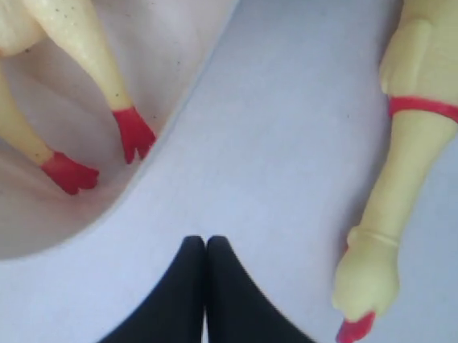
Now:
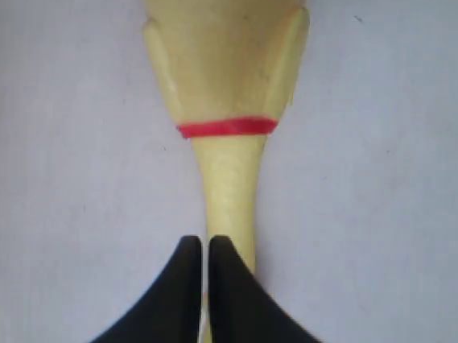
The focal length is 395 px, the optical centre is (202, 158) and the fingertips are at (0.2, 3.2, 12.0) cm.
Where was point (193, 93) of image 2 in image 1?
[436, 78]
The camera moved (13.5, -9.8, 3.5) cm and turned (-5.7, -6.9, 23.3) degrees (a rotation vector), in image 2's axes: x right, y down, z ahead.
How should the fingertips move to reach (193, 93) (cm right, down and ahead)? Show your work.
Match in image 1: (436, 78)
Lens distortion: small
With the camera's turn undone = (436, 78) rotated by (5.7, 6.9, -23.3) degrees = (448, -79)
Parallax in x = 448 − 193 = 255 px
Pixels from centre = 448 − 202 = 246 px
Depth = (focal length × move right − pixels from centre × move ahead) / parallax = (395 × 13.5 − 246 × 3.5) / 255 = (5332.5 − 861) / 255 = 4471.5 / 255 = 17.5 cm
Right of the camera = (x − centre x) × depth / focal length = (193 − 202) × 17.5 / 395 = -0.4 cm
Down from the camera = (y − centre y) × depth / focal length = (93 − 158) × 17.5 / 395 = -2.9 cm
From the fingertips = (right, down, depth) − fingertips = (-0.4, -2.9, 17.5) − (0.2, 3.2, 12.0) = (-0.6, -6.1, 5.5) cm
Between the fingers? no
